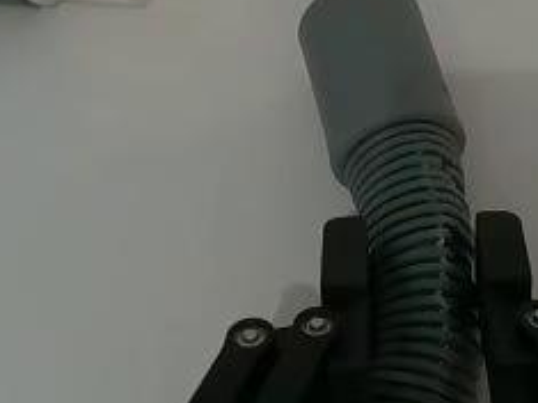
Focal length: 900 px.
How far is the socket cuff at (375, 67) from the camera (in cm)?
17.9
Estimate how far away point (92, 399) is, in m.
0.166
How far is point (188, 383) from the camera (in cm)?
16.6
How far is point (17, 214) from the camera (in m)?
0.187
